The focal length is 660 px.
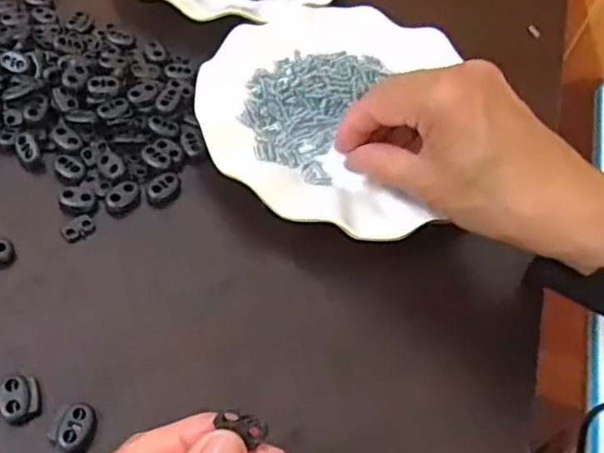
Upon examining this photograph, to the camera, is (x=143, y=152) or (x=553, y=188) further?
(x=143, y=152)

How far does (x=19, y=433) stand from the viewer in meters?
0.283

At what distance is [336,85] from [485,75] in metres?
0.134

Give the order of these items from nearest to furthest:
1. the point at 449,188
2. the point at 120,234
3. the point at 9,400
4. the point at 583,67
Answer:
1. the point at 9,400
2. the point at 449,188
3. the point at 120,234
4. the point at 583,67

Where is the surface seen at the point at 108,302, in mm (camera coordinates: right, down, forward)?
(-101, 39, 331)

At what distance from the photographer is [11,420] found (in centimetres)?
28.0

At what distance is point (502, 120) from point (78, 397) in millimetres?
230

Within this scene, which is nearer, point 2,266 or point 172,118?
point 2,266

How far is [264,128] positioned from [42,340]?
0.598 ft

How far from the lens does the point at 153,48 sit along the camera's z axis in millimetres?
437

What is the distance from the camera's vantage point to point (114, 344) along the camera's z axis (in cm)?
31.9

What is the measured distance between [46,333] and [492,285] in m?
0.240

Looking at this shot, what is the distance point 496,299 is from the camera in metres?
0.377

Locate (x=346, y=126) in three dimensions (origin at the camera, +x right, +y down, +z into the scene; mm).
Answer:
(22, -54, 355)

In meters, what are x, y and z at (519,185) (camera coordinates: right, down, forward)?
(0.092, -0.018, 0.305)

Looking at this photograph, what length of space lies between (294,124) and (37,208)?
163 mm

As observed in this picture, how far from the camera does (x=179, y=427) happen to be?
23.6cm

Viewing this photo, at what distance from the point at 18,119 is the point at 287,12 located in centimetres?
19.8

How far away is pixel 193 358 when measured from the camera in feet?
1.077

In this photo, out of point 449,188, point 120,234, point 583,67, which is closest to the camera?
point 449,188

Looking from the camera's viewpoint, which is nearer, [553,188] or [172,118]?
[553,188]

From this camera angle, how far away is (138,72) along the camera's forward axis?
0.419 meters

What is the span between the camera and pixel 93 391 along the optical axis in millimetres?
303
